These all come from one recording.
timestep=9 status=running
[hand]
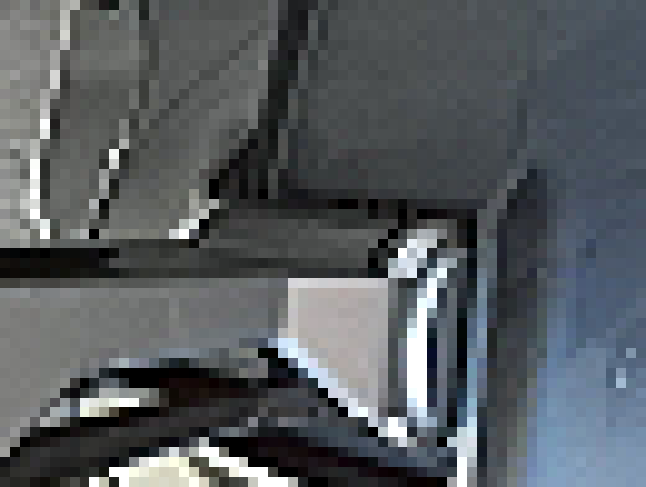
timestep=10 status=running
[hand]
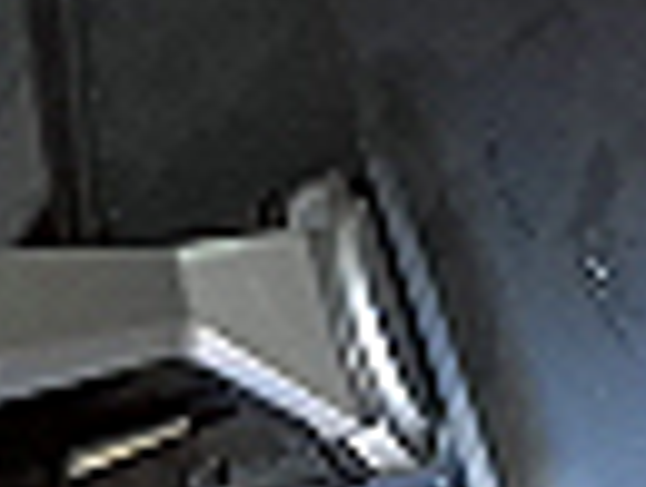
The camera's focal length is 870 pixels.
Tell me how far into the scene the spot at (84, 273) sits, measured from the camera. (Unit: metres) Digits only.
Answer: 0.211
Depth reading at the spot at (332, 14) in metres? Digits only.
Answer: 0.474
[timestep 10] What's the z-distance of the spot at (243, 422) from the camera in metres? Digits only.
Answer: 0.277
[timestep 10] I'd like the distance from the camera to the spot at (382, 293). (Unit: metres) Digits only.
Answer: 0.353
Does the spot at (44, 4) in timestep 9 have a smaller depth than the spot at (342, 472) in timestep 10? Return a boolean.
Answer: False
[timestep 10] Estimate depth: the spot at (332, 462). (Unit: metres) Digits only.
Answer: 0.351
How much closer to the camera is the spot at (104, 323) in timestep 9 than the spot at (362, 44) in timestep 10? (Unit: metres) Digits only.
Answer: 0.134
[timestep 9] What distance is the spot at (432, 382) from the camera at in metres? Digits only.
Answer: 0.476
